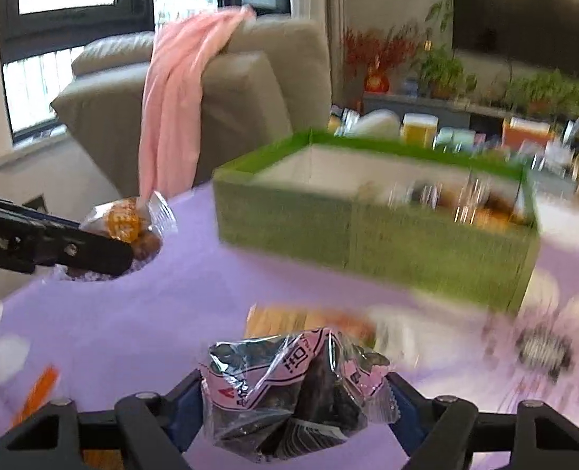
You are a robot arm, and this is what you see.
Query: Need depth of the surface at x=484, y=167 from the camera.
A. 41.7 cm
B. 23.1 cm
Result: A
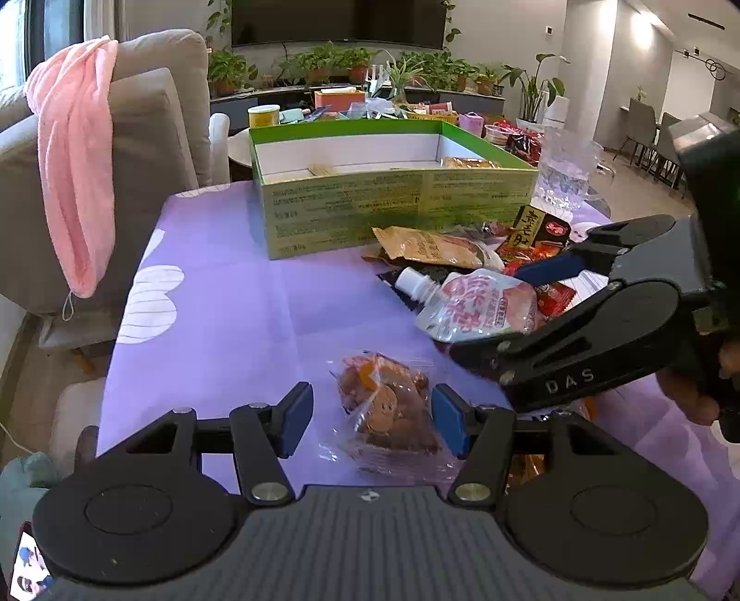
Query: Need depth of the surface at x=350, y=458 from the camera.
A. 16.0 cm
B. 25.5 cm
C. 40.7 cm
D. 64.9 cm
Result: A
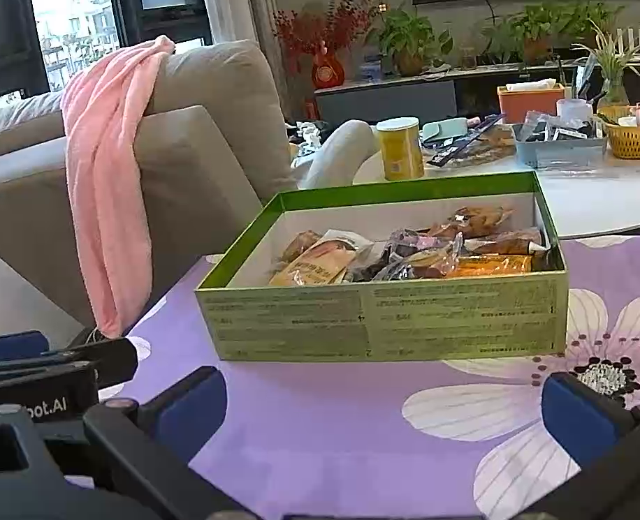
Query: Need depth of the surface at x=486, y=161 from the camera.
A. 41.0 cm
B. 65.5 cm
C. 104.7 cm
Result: C
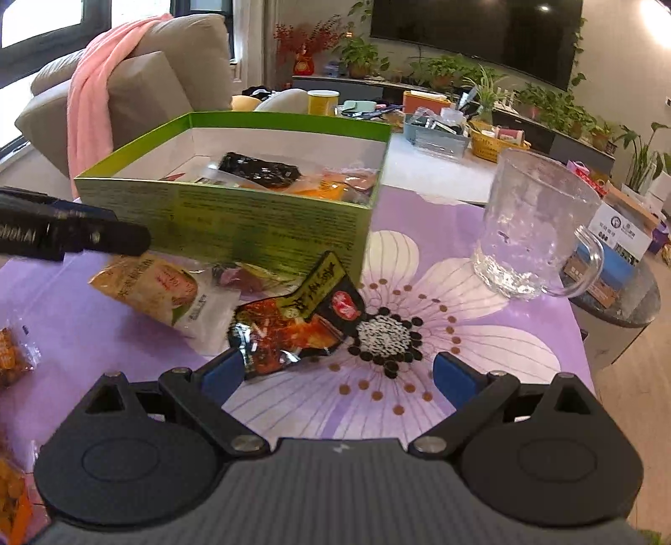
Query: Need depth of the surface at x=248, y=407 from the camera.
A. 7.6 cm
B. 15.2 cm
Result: B
